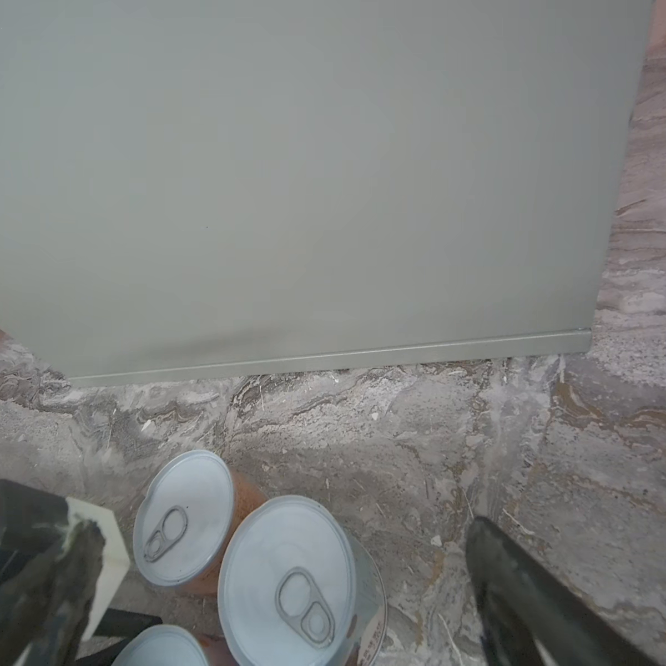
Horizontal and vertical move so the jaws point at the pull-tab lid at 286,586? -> It needs 0.5 cm to the right and 10.3 cm down.
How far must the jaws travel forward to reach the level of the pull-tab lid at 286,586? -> The pull-tab lid at 286,586 is 4.8 cm ahead.
